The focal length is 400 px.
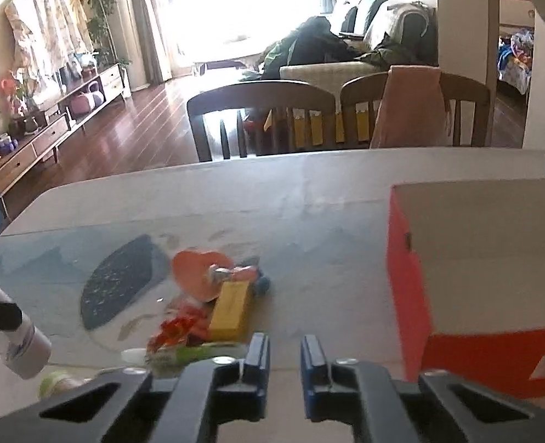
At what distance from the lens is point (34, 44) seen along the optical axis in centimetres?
287.9

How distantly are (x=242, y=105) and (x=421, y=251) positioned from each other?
84.5cm

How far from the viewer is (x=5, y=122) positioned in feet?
8.919

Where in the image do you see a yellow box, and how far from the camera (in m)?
[231, 308], 0.406 m

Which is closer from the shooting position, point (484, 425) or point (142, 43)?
point (484, 425)

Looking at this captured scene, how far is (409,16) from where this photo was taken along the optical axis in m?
1.839

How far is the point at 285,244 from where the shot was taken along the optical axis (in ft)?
1.759

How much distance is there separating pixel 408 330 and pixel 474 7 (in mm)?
2082

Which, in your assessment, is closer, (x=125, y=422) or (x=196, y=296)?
(x=125, y=422)

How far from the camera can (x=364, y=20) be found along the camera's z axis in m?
2.786

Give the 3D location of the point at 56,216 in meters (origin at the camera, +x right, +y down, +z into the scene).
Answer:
(-0.410, -0.015, 0.704)

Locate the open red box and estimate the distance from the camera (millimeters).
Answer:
(537, 290), 395 millimeters

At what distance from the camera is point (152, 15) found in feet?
13.884

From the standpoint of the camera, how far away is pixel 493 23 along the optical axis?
5.835 ft

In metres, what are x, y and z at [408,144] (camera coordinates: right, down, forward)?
(0.390, -0.227, 1.133)

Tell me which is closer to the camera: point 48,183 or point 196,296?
point 196,296

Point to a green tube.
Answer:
(186, 355)

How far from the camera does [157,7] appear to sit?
425.6 cm

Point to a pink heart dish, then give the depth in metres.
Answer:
[194, 271], 0.460 metres

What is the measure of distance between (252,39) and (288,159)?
362.1 centimetres

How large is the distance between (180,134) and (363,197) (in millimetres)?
2826
